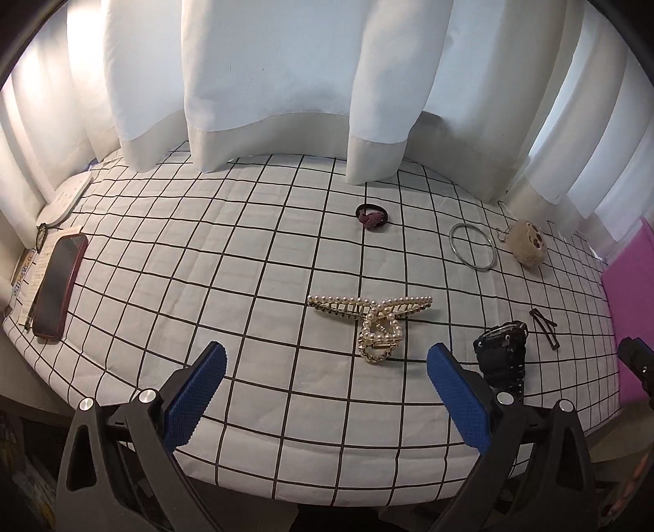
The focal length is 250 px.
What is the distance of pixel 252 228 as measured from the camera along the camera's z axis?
0.861 ft

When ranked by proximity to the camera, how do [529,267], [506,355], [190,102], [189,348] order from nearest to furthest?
[506,355]
[189,348]
[190,102]
[529,267]

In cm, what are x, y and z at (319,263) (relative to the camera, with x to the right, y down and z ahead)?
(-0.7, -1.0, 24.7)

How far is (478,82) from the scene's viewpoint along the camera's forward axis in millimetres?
220

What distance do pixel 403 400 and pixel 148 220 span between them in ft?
1.149

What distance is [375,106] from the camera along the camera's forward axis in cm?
22.3

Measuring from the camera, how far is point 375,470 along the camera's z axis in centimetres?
15.2

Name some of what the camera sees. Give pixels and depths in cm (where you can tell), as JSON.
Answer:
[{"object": "plush sloth charm", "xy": [527, 248], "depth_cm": 25.1}, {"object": "red phone", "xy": [57, 284]}, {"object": "dark red hair tie", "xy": [372, 217]}, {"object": "metal bangle", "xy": [471, 246]}, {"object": "black watch", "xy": [503, 353], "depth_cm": 16.1}, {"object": "pink bin", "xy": [629, 286]}]

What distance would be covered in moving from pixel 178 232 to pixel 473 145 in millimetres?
417

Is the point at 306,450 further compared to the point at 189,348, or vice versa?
the point at 189,348

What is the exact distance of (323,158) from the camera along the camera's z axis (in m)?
0.340

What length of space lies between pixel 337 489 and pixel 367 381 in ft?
0.318

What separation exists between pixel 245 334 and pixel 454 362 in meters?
0.168

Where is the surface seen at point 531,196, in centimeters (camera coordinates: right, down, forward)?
(31.7, -12.0, 27.9)

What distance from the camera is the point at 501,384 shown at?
6.52 inches

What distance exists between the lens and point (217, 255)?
0.793 feet

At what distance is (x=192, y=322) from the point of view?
0.203 metres

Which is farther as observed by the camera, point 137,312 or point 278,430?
point 137,312
